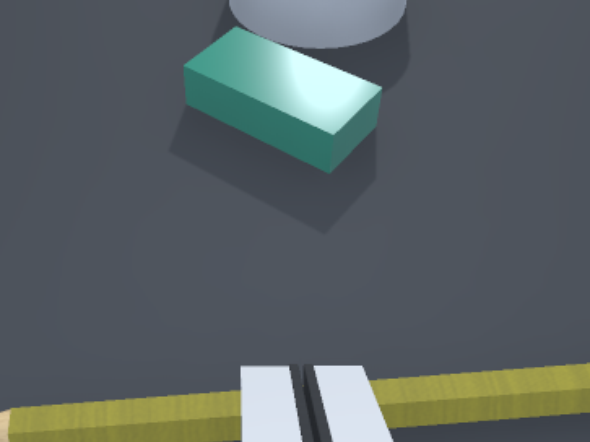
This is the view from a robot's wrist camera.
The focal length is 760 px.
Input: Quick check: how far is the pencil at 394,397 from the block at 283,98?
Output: Best guess: 8.3 centimetres.
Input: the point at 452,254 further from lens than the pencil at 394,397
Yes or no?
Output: Yes.
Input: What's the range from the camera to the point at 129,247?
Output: Depth: 16.9 centimetres.
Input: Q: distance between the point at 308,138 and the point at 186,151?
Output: About 3.2 centimetres.
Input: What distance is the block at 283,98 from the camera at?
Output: 18.8 centimetres, roughly.
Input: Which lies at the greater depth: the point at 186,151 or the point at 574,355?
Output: The point at 186,151, it's more distant.
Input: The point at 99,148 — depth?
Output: 19.1 centimetres or so.
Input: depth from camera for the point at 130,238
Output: Maybe 17.1 centimetres.
